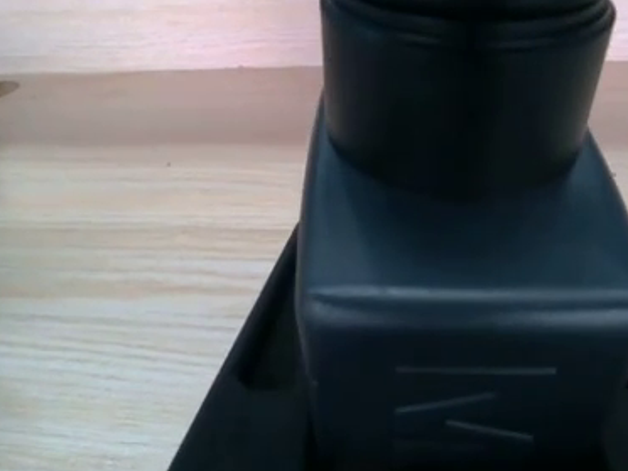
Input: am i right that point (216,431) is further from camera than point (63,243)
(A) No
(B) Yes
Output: A
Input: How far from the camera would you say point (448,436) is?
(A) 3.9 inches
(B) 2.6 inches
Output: B
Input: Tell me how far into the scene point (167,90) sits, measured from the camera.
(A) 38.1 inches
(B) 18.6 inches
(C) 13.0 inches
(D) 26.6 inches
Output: B
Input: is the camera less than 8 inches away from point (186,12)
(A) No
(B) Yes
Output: A
